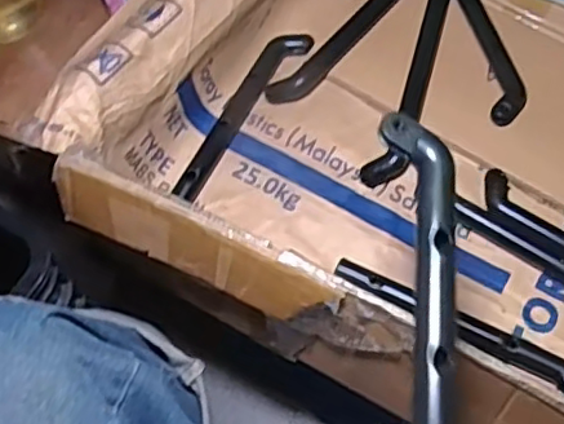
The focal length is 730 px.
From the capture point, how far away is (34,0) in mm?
802

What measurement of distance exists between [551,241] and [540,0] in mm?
273

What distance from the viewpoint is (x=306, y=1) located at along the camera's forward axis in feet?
2.622

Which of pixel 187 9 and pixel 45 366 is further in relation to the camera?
pixel 187 9

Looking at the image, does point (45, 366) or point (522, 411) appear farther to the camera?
point (522, 411)

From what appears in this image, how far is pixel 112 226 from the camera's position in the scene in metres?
0.612

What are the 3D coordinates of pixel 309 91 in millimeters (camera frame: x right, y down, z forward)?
(29, -126, 755)

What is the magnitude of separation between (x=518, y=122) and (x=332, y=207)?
0.699 ft

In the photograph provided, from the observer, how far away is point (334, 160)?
2.396 ft

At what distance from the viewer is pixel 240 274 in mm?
577

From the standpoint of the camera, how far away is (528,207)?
698 mm

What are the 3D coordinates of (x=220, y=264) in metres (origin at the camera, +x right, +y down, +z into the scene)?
(-0.047, 0.040, 0.578)

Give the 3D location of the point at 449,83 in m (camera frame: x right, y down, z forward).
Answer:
(0.175, -0.134, 0.744)

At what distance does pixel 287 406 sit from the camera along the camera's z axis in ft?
2.980

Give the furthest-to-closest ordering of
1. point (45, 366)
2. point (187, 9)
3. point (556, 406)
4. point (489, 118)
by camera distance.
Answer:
point (489, 118)
point (187, 9)
point (556, 406)
point (45, 366)

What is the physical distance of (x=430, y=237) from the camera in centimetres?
40.2

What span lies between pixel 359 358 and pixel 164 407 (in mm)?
175

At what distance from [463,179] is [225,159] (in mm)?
239

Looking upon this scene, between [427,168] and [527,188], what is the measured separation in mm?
333

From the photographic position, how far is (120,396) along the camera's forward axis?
0.482 m

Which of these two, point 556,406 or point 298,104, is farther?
point 298,104

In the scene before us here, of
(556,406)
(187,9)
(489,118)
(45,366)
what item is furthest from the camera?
(489,118)

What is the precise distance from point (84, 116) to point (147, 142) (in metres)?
0.096
